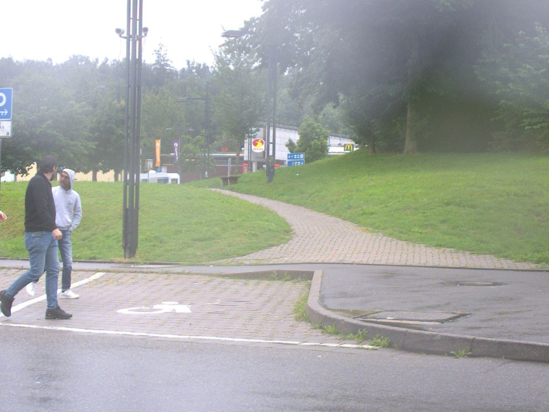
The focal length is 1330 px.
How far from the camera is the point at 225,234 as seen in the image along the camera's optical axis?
25099 mm

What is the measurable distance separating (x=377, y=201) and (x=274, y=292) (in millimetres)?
15491

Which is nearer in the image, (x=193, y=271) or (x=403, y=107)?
(x=193, y=271)

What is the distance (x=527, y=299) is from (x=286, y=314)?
9.16 feet

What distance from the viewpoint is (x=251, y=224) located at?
86.0 ft

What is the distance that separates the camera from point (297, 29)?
4433 cm

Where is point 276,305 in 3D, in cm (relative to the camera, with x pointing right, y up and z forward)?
(2, -119, 1612)

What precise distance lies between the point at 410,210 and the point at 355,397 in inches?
811

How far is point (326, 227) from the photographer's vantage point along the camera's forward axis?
27.7m

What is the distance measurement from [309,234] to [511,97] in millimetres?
23847

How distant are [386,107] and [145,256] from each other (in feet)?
92.0

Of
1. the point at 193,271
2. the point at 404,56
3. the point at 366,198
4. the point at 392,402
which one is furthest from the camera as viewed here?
the point at 404,56

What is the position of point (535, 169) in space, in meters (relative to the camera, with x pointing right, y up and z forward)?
(7.16, 1.00, 36.82)

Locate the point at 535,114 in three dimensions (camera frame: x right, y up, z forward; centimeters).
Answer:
(819, 286, 4204)

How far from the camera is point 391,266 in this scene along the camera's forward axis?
20.0 meters

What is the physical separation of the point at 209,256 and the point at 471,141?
28507mm

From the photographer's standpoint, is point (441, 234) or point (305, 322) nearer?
point (305, 322)

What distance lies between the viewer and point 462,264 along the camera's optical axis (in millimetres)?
20006

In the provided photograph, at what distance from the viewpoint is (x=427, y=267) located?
19838 millimetres

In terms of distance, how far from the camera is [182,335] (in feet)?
44.1

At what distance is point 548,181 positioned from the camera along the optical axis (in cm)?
3215

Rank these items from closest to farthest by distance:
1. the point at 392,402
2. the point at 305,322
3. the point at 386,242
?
the point at 392,402 < the point at 305,322 < the point at 386,242
